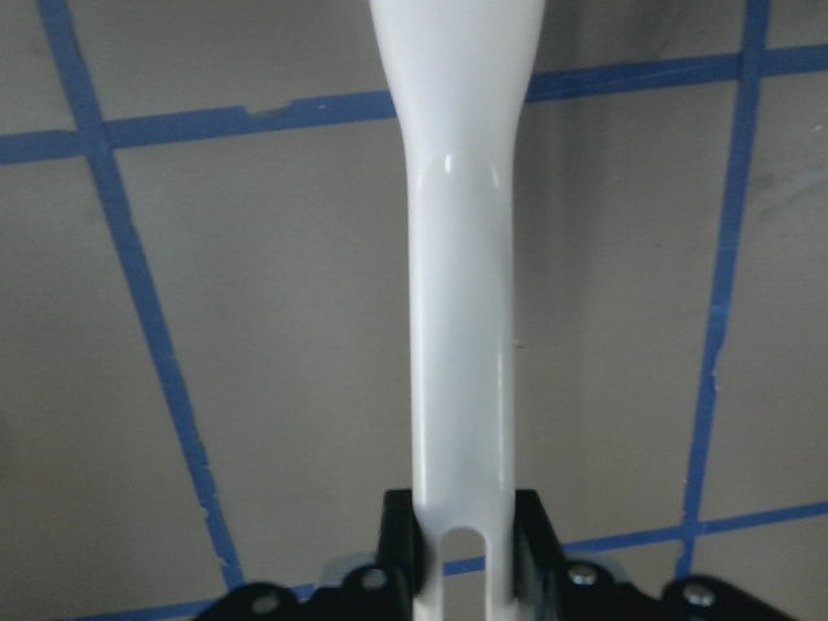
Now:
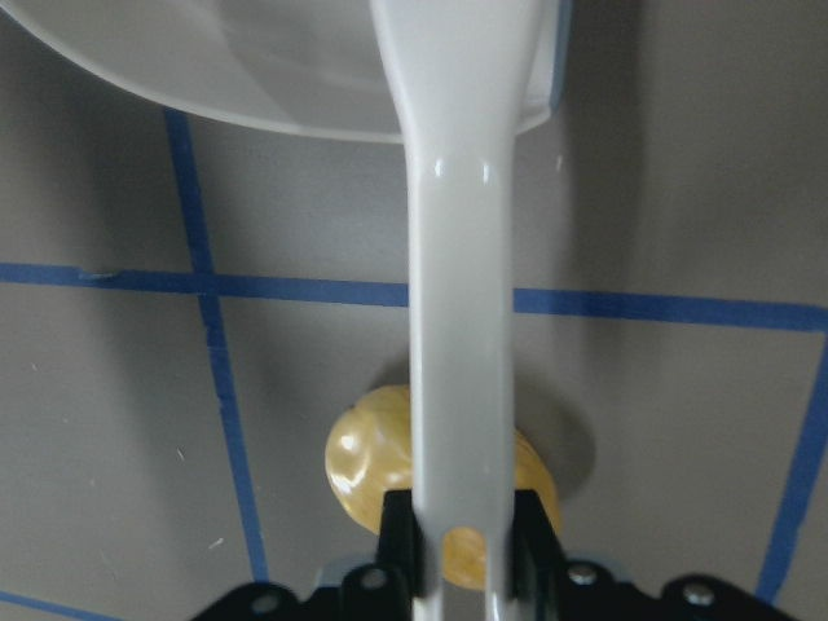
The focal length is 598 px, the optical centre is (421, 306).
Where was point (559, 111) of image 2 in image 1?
out of view
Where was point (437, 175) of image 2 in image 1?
moved
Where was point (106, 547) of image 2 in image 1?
out of view
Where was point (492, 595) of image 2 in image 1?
moved
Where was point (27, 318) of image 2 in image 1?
out of view
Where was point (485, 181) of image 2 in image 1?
moved
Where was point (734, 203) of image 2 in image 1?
out of view
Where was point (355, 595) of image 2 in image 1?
on the gripper
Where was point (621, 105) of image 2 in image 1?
out of view
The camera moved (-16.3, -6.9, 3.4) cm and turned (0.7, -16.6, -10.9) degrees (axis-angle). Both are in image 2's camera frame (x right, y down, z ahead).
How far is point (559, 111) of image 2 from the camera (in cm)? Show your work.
Same point in image 1: out of view, so can't triangulate
Depth by eye: about 18.8 cm
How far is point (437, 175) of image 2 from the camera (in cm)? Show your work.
Same point in image 1: it moved, so can't triangulate
Depth by eye: about 11.8 cm
